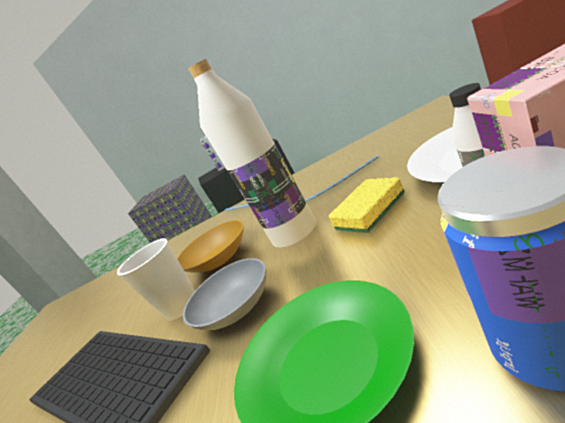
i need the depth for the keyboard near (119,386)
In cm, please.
approx. 45.7 centimeters
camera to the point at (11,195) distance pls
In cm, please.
approx. 240.0 centimeters
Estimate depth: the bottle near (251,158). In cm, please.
approx. 53.3 centimeters
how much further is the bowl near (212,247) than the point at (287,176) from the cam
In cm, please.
approx. 16.3 centimeters
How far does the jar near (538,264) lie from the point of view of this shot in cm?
approx. 18.3 centimeters
